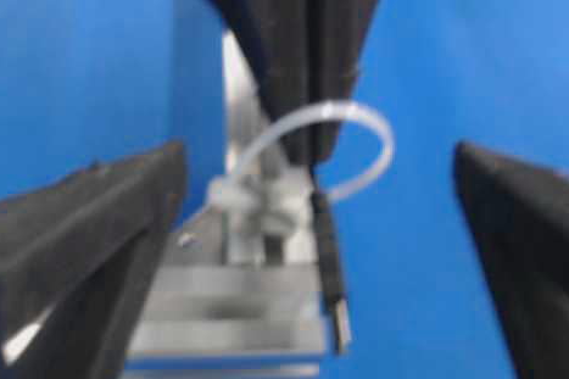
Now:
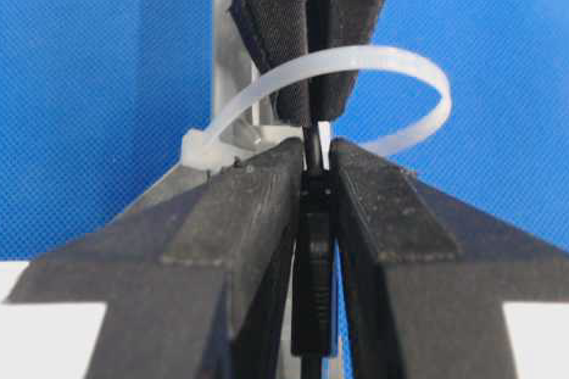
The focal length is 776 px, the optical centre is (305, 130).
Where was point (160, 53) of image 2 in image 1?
[186, 146]
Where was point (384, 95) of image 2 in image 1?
[353, 177]
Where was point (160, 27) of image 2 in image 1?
[186, 129]
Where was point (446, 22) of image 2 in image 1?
[398, 127]
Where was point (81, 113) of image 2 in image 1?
hidden
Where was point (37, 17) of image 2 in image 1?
[94, 121]
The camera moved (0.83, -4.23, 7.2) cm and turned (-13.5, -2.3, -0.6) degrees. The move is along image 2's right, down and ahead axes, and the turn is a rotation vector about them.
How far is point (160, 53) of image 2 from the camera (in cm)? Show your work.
Match in image 1: (186, 146)
Lens distortion: small
Corrected for the turn = (186, 146) rotated by (13.5, 2.3, 0.6) degrees = (216, -40)
Shift in y = -40 − 53 = -93 px
Pixels from centre = -40 − 130 = -170 px
Depth = (focal length × move down − pixels from centre × move ahead) ÷ shift = (776 × (-4.23) − (-170) × 7.2) ÷ (-93) = (-3282.48 − (-1224)) ÷ (-93) = -2058.48 ÷ (-93) = 22.1 cm
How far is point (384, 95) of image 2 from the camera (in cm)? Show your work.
Match in image 1: (353, 177)
Lens distortion: small
Corrected for the turn = (353, 177) rotated by (13.5, 2.3, 0.6) degrees = (386, -7)
Shift in y = -7 − 95 = -102 px
Pixels from centre = -7 − 130 = -137 px
Depth = (focal length × move down − pixels from centre × move ahead) ÷ shift = (776 × (-4.23) − (-137) × 7.2) ÷ (-102) = (-3282.48 − (-986.4)) ÷ (-102) = -2296.08 ÷ (-102) = 22.5 cm
